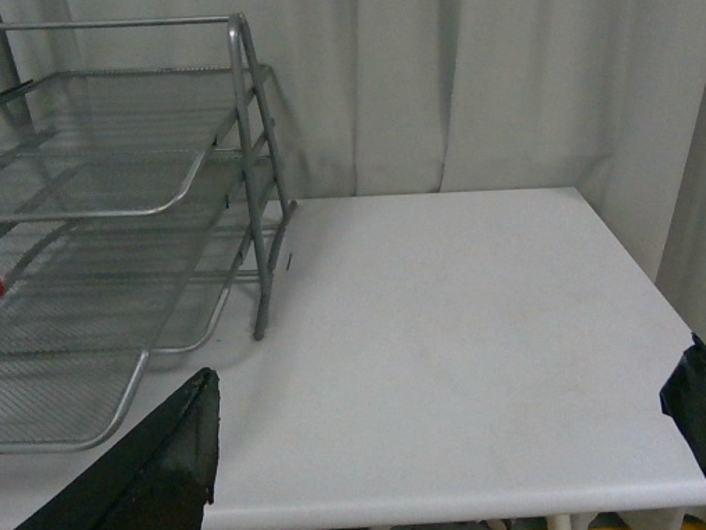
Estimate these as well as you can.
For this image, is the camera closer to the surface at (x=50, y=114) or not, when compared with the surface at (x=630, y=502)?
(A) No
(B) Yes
(A)
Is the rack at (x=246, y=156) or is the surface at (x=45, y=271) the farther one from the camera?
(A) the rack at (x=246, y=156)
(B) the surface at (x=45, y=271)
(B)
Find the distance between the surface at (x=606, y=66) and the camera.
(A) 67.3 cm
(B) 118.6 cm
(A)
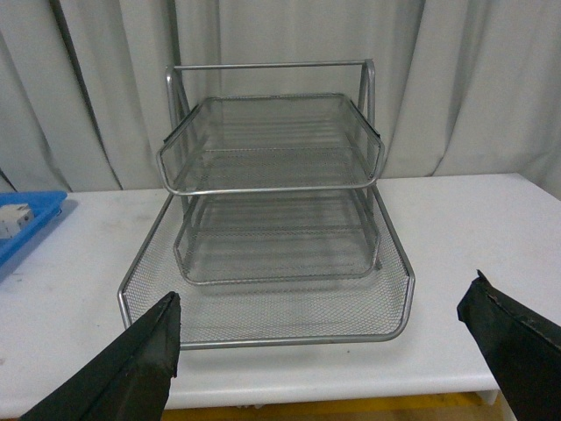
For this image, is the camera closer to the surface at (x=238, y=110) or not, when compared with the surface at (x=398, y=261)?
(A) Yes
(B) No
(B)
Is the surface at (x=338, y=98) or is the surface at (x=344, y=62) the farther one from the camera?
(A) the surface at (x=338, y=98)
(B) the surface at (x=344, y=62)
(A)
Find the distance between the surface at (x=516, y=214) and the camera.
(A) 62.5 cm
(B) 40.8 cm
(A)
